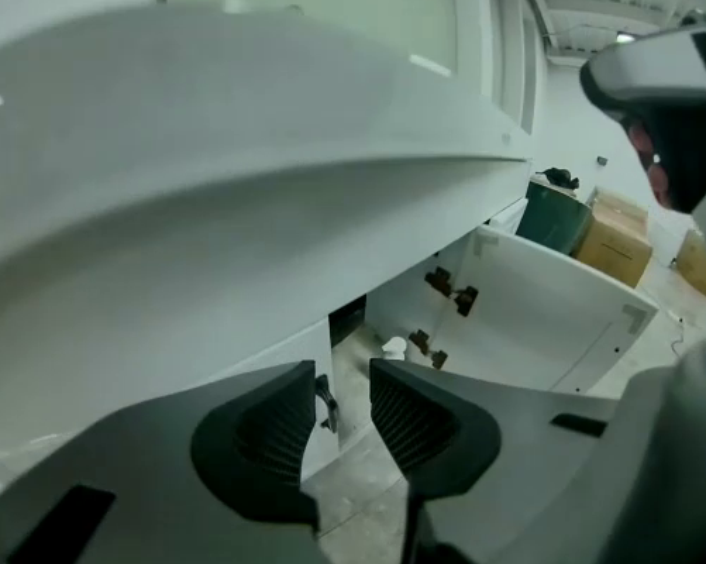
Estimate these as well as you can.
From the camera's viewpoint, the farther of the spot at 233,258 and the spot at 469,320 is the spot at 469,320.
In camera coordinates, the spot at 196,367 has a depth of 4 in.
The z-distance from the camera to the spot at 429,293 is 17 in.
